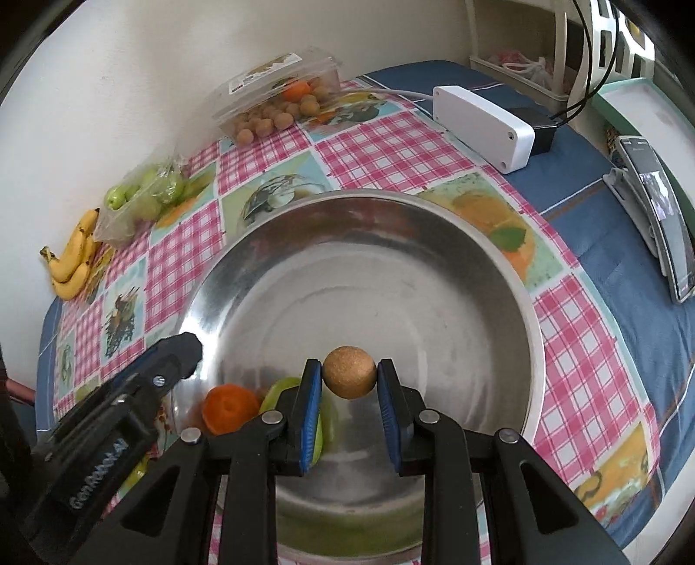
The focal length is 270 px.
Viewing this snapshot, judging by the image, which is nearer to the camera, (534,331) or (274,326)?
(534,331)

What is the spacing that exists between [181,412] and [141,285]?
0.198 m

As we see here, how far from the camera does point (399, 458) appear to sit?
6.5 centimetres

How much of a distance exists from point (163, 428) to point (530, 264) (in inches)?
12.78

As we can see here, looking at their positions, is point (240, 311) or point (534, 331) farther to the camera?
point (240, 311)

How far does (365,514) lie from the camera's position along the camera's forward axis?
0.116 meters

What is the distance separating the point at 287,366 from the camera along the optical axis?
0.171 meters

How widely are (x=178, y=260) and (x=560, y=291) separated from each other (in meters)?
0.350

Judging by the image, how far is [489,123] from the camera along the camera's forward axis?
0.169m

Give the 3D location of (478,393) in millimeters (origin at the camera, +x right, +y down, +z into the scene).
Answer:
(75, 54, 131)

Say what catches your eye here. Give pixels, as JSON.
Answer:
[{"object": "phone", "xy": [660, 217]}, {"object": "green fruit", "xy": [272, 400]}]

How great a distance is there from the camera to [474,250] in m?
0.139

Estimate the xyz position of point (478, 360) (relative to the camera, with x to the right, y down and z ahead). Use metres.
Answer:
(0.077, 0.036, 0.138)

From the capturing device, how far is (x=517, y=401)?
105 millimetres

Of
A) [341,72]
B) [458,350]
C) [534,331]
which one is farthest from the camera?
[341,72]

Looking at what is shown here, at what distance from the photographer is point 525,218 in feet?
0.553

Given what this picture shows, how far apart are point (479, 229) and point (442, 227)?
47 millimetres

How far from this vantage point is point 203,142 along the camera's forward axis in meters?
0.356
